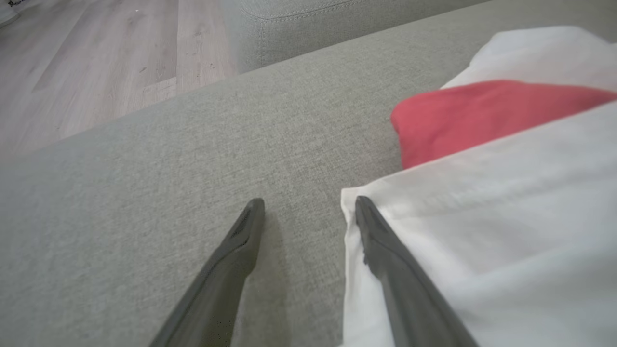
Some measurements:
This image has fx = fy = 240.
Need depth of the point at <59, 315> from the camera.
0.094 meters
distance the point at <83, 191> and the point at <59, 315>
0.072 meters
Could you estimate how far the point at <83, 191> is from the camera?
0.135 meters
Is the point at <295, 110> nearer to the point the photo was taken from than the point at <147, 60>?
Yes
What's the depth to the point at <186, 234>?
0.105 meters
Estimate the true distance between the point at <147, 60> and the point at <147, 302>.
1.279 meters
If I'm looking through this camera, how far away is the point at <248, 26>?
0.354 meters
